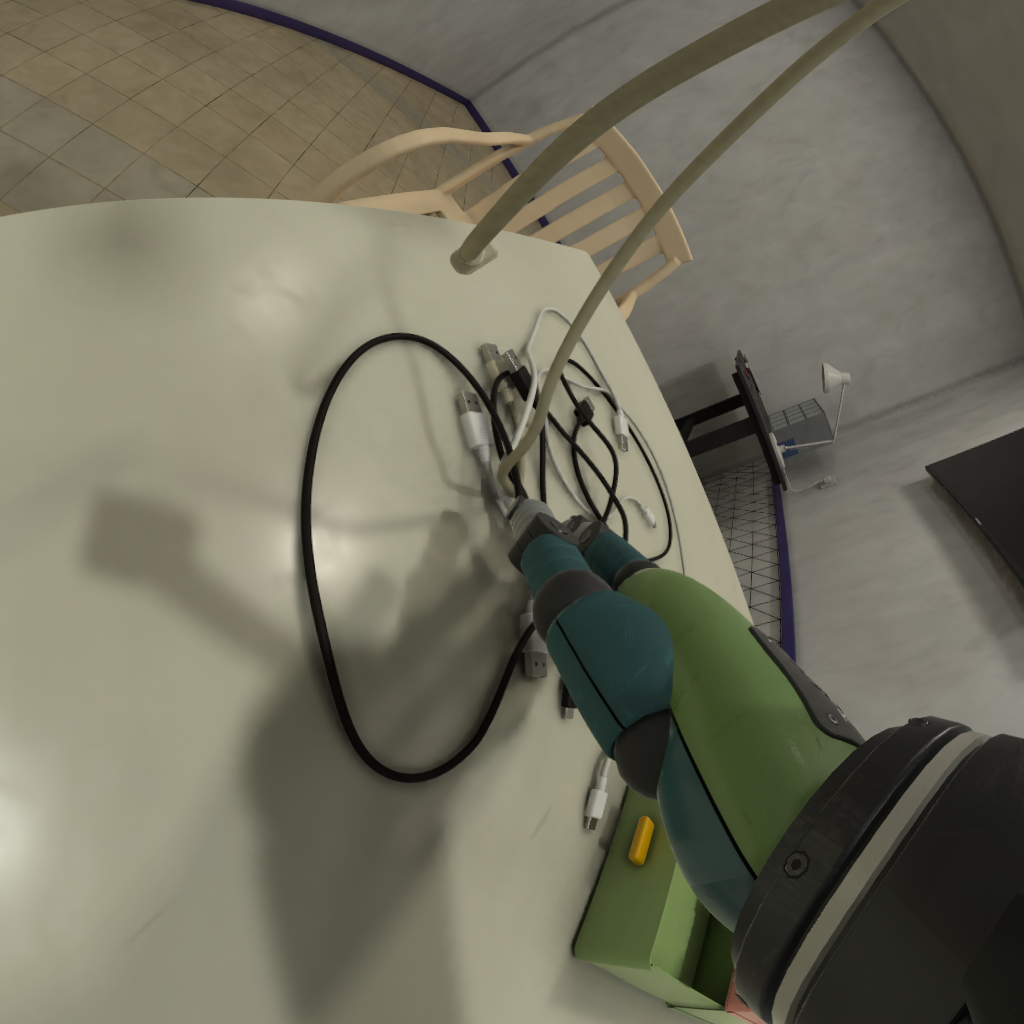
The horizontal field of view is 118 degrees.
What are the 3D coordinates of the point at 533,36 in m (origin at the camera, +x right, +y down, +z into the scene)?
(0.136, -2.999, 2.105)

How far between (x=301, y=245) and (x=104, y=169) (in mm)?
1181

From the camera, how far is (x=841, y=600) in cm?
124.5

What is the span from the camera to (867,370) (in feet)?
7.575

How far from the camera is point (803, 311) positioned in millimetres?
2367

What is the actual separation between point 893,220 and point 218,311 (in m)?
3.266

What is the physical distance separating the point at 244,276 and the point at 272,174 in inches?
56.81

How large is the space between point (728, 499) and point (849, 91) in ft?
8.632

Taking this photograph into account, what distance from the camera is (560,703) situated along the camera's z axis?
0.247 metres

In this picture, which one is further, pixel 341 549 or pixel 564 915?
pixel 564 915

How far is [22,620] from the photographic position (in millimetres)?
79

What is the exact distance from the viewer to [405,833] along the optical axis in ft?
0.491

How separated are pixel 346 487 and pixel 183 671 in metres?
0.093

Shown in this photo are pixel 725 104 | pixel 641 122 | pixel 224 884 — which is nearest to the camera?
pixel 224 884

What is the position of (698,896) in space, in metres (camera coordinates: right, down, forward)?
(0.032, 0.066, 0.063)

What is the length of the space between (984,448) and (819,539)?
31.71 inches

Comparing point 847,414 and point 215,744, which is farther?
point 847,414

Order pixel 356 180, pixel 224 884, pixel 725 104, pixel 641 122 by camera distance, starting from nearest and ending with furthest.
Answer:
pixel 224 884
pixel 356 180
pixel 725 104
pixel 641 122

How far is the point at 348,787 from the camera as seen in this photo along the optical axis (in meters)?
0.141

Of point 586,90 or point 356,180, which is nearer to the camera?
point 356,180

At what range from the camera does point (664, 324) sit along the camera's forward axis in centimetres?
277.8

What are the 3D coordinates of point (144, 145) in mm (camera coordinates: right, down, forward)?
(-933, -931, 763)

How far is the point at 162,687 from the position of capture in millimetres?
106
